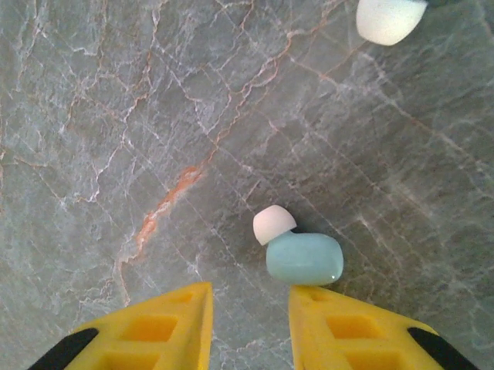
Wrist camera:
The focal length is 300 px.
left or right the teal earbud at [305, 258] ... right
